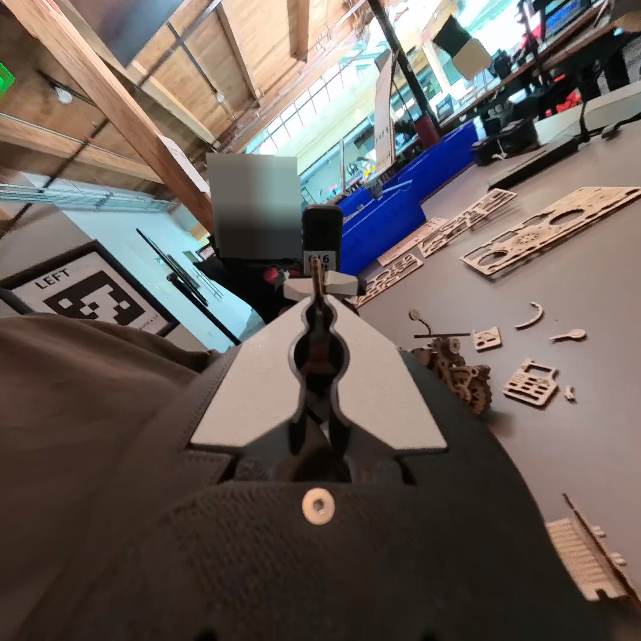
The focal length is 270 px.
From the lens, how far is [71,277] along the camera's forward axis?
2.221ft

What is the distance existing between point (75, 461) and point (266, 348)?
0.24m

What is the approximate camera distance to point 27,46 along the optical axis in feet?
7.61

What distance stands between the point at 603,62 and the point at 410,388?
2817 mm

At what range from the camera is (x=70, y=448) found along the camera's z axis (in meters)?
0.23

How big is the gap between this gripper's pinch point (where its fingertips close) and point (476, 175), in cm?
78.5

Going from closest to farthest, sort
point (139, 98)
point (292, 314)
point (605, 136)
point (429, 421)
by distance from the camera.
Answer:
1. point (429, 421)
2. point (292, 314)
3. point (605, 136)
4. point (139, 98)

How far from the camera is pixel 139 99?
362.0cm

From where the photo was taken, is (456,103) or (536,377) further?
(456,103)

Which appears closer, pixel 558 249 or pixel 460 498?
pixel 460 498

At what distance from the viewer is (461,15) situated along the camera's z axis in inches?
181.01

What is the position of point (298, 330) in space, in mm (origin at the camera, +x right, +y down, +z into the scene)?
(-9, 4, 104)

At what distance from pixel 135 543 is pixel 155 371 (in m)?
0.38

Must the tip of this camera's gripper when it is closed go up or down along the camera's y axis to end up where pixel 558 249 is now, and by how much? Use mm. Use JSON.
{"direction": "up", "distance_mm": 64}

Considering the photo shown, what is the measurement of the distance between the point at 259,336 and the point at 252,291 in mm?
1249

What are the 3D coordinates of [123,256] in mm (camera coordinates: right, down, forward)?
(-2897, -938, 3946)

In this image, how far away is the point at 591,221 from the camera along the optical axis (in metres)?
0.29

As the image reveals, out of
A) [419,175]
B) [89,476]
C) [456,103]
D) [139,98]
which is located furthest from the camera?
[456,103]

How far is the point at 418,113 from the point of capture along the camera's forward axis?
4354 mm

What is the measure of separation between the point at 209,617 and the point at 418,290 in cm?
43.4

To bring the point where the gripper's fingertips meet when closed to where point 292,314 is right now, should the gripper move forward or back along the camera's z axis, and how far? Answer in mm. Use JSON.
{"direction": "back", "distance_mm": 39}

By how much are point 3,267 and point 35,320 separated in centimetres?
490.0

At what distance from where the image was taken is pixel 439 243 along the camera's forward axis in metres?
0.51

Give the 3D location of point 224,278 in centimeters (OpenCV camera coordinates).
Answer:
(-46.2, -20.4, 130.0)

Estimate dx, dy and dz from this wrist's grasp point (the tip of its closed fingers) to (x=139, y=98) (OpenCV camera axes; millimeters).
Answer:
(-2430, -2957, 3449)

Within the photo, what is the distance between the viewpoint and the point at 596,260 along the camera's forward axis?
25.1 cm

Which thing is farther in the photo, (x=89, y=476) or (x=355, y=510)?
(x=89, y=476)
